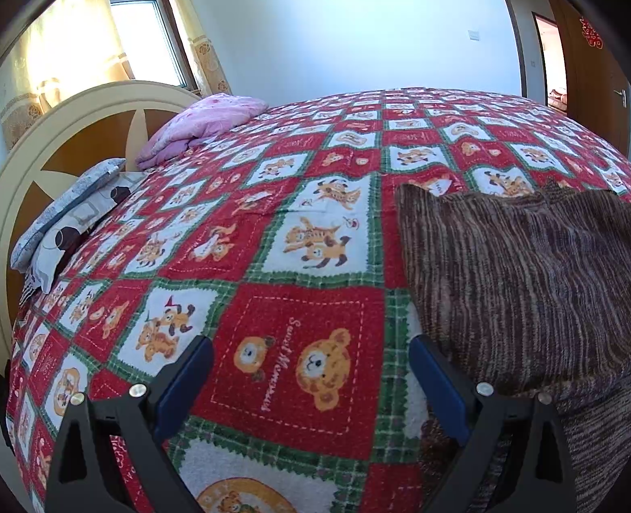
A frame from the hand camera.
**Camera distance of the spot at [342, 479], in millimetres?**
69 millimetres

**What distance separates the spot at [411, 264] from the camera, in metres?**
0.137 metres

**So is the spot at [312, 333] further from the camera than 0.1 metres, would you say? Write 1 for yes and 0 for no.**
1

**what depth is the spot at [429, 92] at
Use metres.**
0.738 metres

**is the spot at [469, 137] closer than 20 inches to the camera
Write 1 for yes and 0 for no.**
1

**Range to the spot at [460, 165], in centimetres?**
23.6 centimetres

